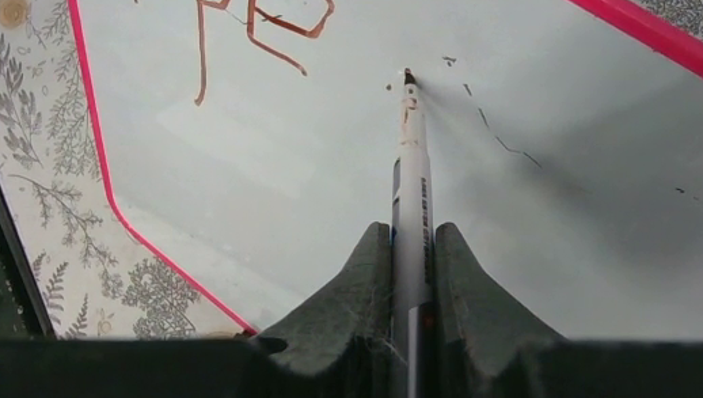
camera-to-spot at (515, 345) distance ... 2.9 in
camera-to-spot at (593, 50) distance ... 5.6 in
camera-to-spot at (299, 82) distance ... 8.6 in
camera-to-spot at (622, 242) distance ... 6.7 in
camera-to-spot at (608, 231) distance ... 6.8 in
camera-to-spot at (133, 72) distance ... 11.3 in
